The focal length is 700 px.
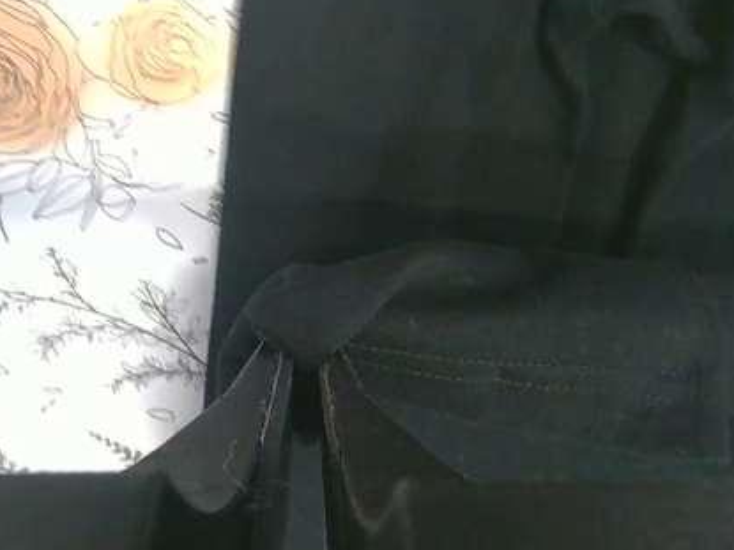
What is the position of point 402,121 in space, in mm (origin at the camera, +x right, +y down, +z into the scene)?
(10, -43, 197)

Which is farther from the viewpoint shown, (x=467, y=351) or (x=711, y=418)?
(x=711, y=418)

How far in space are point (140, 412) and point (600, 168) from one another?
0.535ft

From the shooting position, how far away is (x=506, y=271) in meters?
0.197

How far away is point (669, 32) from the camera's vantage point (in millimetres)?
200

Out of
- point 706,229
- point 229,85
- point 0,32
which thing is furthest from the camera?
point 706,229

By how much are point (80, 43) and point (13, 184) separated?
4.0cm

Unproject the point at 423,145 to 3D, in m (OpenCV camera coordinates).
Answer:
(0.016, -0.037, 0.202)

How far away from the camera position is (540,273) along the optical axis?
0.200 metres

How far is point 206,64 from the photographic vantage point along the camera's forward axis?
17.5 cm

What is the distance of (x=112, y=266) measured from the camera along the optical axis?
18.8cm

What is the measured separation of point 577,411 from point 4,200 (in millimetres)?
166

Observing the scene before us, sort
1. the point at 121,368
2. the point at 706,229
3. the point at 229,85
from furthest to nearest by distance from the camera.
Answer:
the point at 706,229
the point at 121,368
the point at 229,85

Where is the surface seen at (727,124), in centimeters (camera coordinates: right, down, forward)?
(11.3, -4.7, 22.7)

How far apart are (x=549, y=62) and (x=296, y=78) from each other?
0.243 feet

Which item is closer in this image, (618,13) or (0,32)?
(0,32)

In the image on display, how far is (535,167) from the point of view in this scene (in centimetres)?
21.6

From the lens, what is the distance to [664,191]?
232mm

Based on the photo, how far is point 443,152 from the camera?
0.671ft

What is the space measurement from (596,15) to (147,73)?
0.397 ft

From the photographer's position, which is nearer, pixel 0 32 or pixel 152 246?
pixel 0 32

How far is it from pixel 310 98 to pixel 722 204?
0.149m

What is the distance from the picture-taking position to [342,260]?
208 mm
